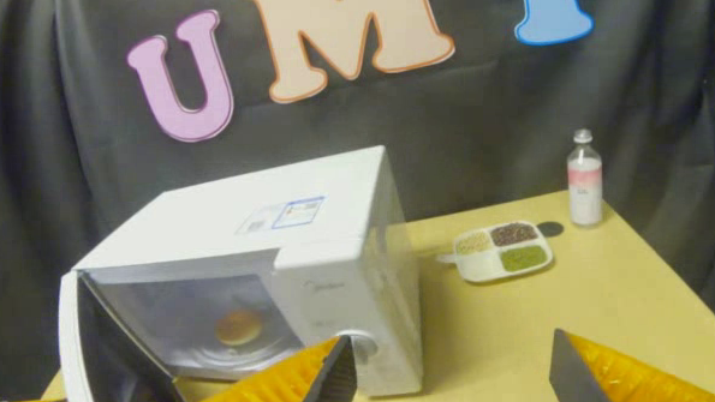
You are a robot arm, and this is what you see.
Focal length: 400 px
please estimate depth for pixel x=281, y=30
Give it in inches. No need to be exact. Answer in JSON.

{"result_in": 25}

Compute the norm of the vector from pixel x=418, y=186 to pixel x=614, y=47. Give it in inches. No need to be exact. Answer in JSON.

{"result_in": 20}

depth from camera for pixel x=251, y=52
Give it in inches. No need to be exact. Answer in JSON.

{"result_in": 27}

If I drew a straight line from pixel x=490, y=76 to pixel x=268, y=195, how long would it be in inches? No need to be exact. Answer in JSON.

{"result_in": 18}

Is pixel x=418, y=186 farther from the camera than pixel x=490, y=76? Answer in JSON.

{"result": true}

